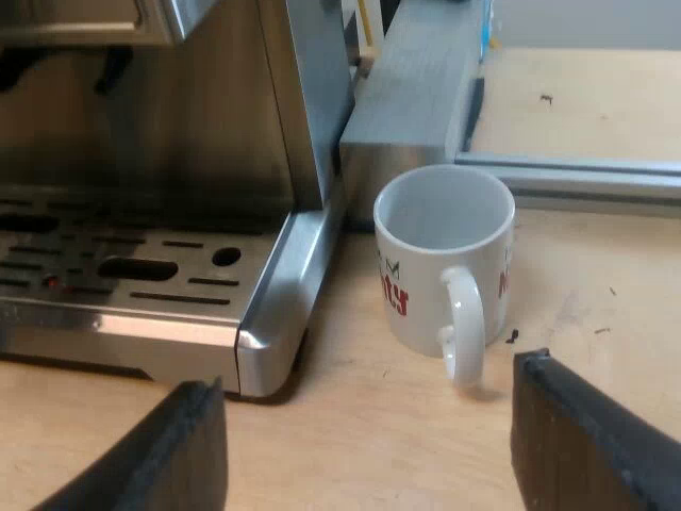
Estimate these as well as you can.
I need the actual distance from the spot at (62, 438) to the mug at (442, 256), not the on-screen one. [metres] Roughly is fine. roughly 0.25 metres
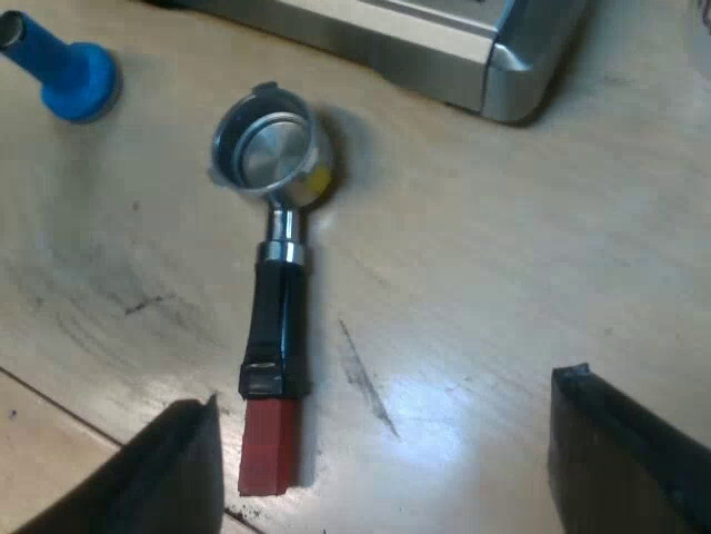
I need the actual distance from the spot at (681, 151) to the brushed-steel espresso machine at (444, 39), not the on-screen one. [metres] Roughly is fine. roughly 0.13 metres
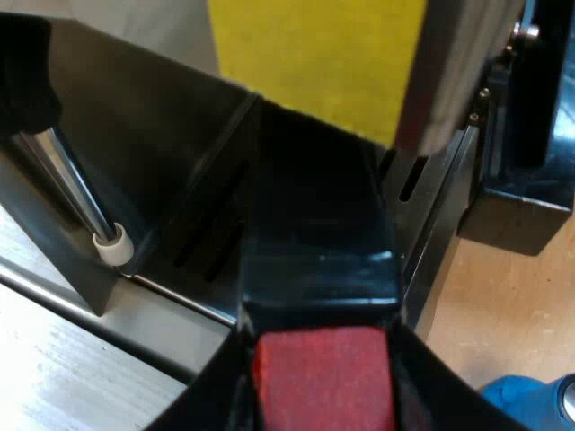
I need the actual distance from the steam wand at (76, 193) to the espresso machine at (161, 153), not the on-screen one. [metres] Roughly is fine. roughly 0.06 metres
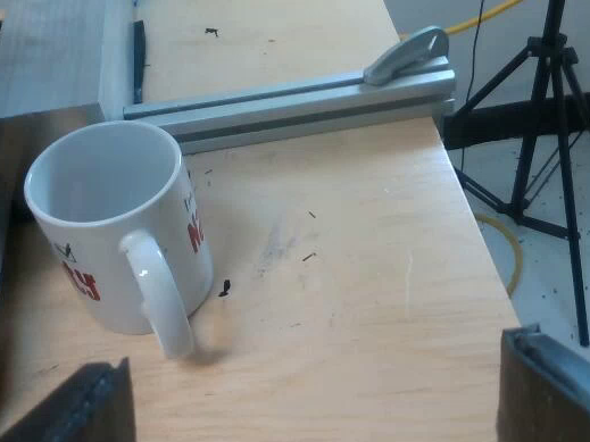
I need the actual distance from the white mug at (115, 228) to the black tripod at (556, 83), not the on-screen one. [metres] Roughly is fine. roughly 0.98 metres
